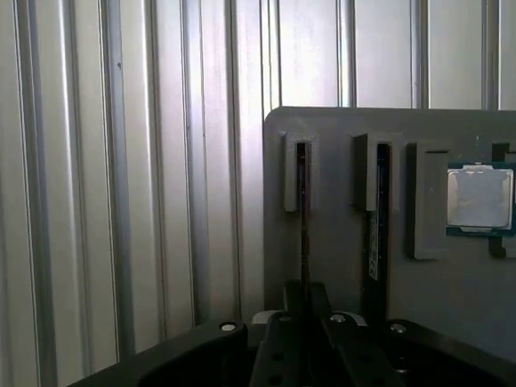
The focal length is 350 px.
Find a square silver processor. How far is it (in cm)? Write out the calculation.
Position in the image: (480, 189)
Opposite edges: (447, 197), (513, 197)
Apparent size = 513 − 447 = 66 px
Real size ≈ 3.1 cm
Distance = focal length × real size / apparent size = 350 × 3.1 / 66 = 16.4 cm
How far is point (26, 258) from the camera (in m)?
0.174
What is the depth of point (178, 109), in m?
0.174
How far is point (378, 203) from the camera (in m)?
0.159
